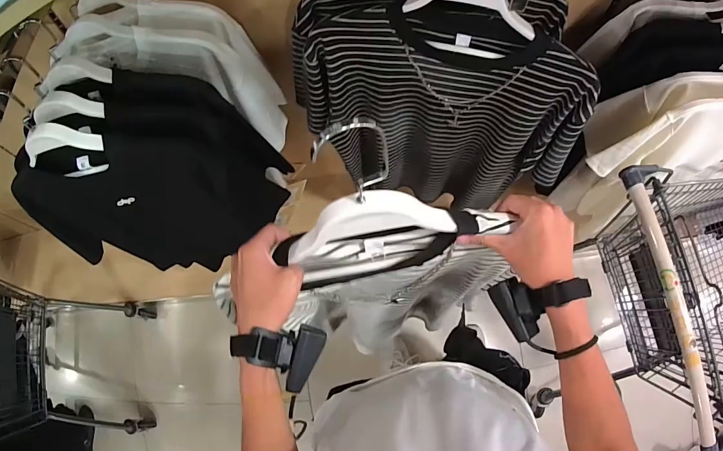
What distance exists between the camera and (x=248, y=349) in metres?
0.35

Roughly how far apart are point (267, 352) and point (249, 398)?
0.177ft

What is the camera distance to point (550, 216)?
362 millimetres

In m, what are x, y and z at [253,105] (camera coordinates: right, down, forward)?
(-0.202, -0.215, 0.678)

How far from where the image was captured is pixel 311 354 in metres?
0.39

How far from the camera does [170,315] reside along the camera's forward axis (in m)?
1.39

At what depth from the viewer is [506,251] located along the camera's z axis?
385 mm

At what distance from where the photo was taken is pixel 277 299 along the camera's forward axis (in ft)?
1.21

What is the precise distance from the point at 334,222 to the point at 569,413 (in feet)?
1.02

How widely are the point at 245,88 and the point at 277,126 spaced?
0.15 metres

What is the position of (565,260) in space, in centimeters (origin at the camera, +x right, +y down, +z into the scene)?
(20.6, 3.5, 36.5)

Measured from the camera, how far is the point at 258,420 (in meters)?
0.35

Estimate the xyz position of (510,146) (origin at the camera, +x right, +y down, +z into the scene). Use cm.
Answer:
(28.4, -15.7, 72.5)

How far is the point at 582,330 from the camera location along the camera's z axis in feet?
1.13

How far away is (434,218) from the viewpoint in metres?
0.37
